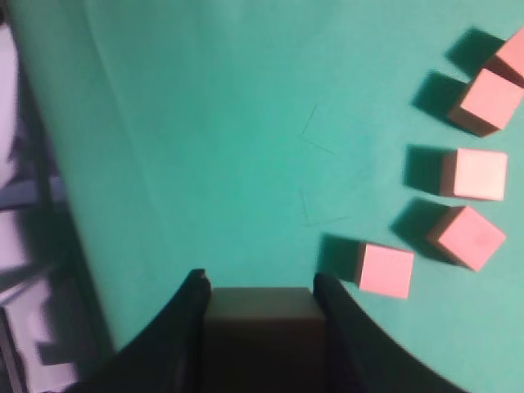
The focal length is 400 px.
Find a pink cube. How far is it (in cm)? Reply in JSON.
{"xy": [463, 233], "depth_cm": 26.1}
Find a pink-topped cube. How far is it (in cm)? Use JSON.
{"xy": [506, 63], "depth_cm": 27.0}
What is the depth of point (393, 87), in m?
0.305
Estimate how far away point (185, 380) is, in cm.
8.8
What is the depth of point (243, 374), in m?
0.101
